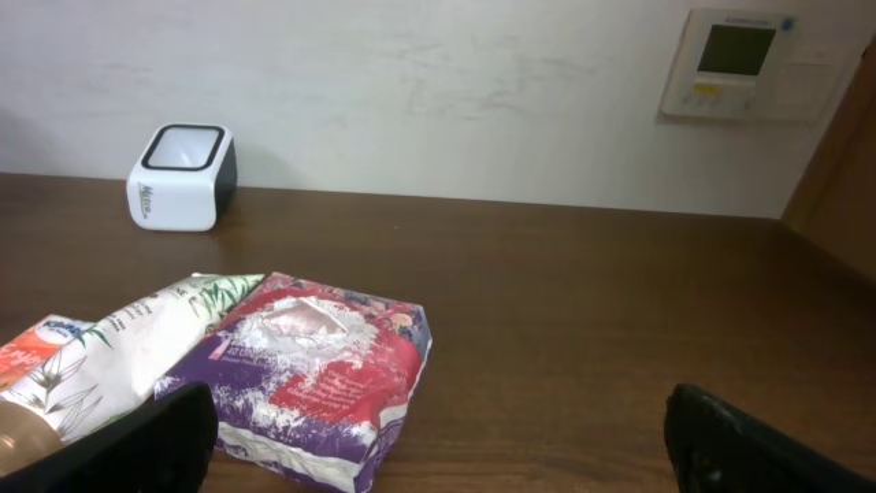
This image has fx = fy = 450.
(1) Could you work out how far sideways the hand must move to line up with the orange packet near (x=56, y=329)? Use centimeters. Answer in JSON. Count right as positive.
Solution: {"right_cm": -26.7}
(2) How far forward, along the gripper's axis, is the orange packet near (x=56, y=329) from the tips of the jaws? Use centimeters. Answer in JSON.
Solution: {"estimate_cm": 18.3}
